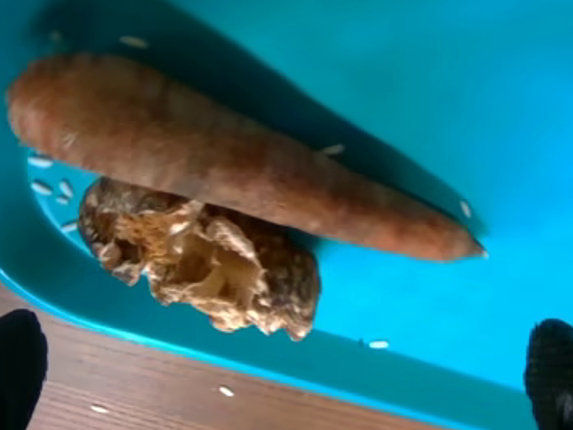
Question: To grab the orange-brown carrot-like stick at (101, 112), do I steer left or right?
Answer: Easy: left.

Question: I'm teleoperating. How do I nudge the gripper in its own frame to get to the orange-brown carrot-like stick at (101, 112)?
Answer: You'd move 0.037 m to the left, 0.033 m up and 0.029 m forward.

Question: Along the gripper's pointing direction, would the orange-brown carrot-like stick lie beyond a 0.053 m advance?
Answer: no

